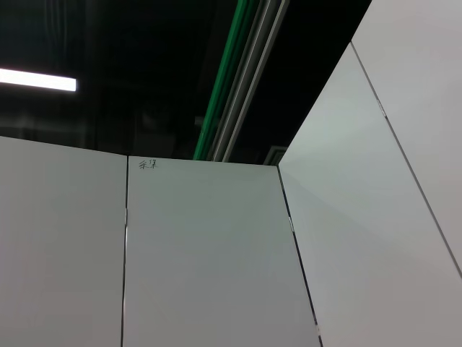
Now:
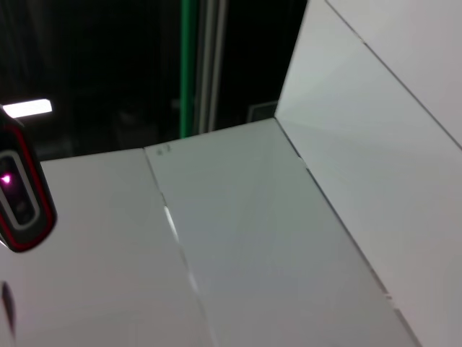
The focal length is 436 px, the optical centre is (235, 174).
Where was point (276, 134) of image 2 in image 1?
[272, 183]
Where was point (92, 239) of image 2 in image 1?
[32, 236]
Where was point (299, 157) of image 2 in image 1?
[289, 216]
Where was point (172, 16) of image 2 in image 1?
[221, 38]
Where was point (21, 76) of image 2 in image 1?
[59, 50]
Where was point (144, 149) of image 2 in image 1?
[128, 157]
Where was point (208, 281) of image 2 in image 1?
[139, 323]
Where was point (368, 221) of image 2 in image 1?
[337, 312]
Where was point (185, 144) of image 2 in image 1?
[172, 165]
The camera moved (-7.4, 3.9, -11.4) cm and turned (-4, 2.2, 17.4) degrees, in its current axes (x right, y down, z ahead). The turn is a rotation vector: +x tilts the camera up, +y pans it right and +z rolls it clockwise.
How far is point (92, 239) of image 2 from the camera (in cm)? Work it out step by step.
Match in image 1: (32, 236)
Lens distortion: small
With the camera's turn undone = (32, 236) rotated by (4, -2.2, -17.4) degrees = (38, 267)
Parallax in x = 38 - 92 = -54 px
Pixels from centre = 38 - 235 = -197 px
Depth = (focal length × move right - pixels from centre × move ahead) / parallax = (436 × (-7.4) - (-197) × (-11.4)) / (-54) = (-3226.4 - 2245.8) / (-54) = -5472.2 / (-54) = 101.3 cm
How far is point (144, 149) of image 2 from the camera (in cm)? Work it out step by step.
Match in image 1: (128, 157)
Lens distortion: small
With the camera's turn undone = (128, 157) rotated by (4, -2.2, -17.4) degrees = (105, 162)
Parallax in x = 105 - 144 = -39 px
Pixels from centre = 105 - 235 = -130 px
Depth = (focal length × move right - pixels from centre × move ahead) / parallax = (436 × (-7.4) - (-130) × (-11.4)) / (-39) = (-3226.4 - 1482) / (-39) = -4708.4 / (-39) = 120.7 cm
